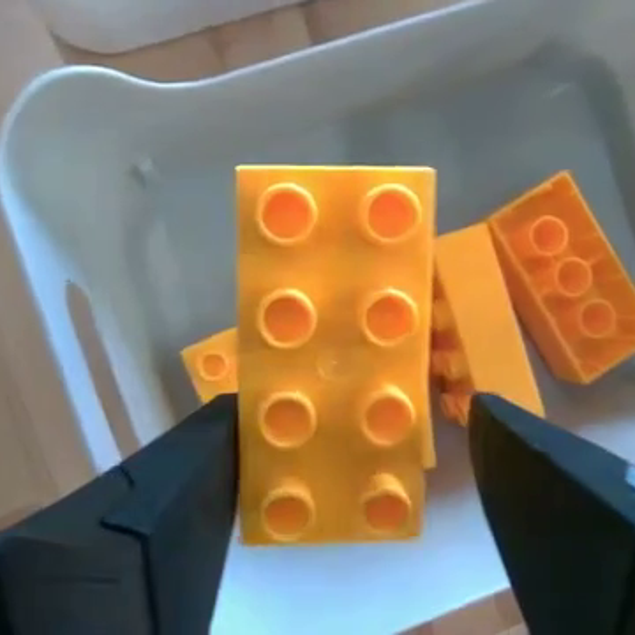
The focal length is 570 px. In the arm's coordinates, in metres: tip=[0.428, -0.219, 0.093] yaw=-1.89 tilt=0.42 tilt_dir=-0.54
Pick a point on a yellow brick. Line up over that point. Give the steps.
Yellow brick: pixel (332, 344)
Going straight down, the gripper lands at: (362, 416)
Gap right in the image ≈ -0.008 m
Gap up in the image ≈ 0.013 m
Image right, in the arm's axes = (cos(yaw), sin(yaw)) = (cos(-1.89), sin(-1.89)) = (-0.314, -0.949)
Image up, in the arm's axes = (-sin(yaw), cos(yaw)) = (0.949, -0.314)
Move = gap right × image right + gap up × image up = -0.008 × (-0.314, -0.949) + 0.013 × (0.949, -0.314) = (0.015, 0.004) m
Goal = tip + move = (0.428, -0.219) + (0.015, 0.004) = (0.443, -0.215) m
Distance to move = √(0.015² + 0.004²) = 0.016 m
Lined up before moving (within 0.02 m)? 0.016 < 0.02, so yes
